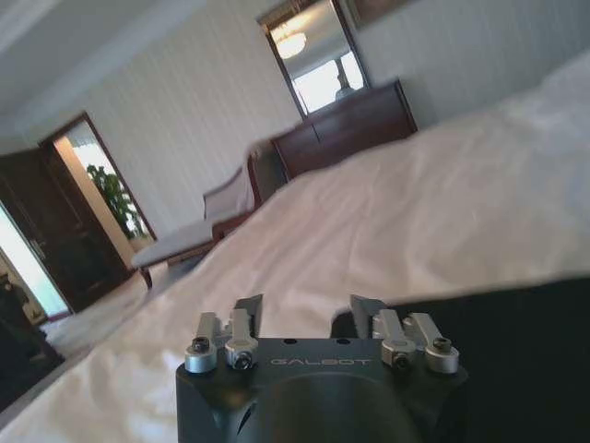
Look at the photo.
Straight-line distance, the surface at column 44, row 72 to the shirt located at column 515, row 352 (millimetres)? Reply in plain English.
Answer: The estimated distance from the shirt located at column 515, row 352 to the surface at column 44, row 72 is 4709 mm.
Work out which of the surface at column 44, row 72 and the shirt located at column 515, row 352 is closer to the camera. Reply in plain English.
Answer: Between the shirt located at column 515, row 352 and the surface at column 44, row 72, the nearer to the camera turns out to be the shirt located at column 515, row 352.
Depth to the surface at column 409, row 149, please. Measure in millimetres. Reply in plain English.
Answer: From the viewpoint of this photo, the surface at column 409, row 149 is 1165 mm away.
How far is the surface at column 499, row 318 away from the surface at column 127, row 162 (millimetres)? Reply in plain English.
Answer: Taking depth into account, the surface at column 499, row 318 and the surface at column 127, row 162 are 4527 mm apart.
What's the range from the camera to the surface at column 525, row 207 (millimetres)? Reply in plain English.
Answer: From where the picture was taken, the surface at column 525, row 207 is about 463 mm away.
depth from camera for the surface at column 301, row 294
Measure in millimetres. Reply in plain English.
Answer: Relative to the camera, the surface at column 301, row 294 sits at a depth of 512 mm.
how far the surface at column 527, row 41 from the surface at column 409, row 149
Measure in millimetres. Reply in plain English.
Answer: The distance of the surface at column 527, row 41 from the surface at column 409, row 149 is about 2520 mm.
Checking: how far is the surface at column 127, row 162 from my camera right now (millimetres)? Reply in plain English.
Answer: From the viewpoint of this photo, the surface at column 127, row 162 is 4229 mm away.
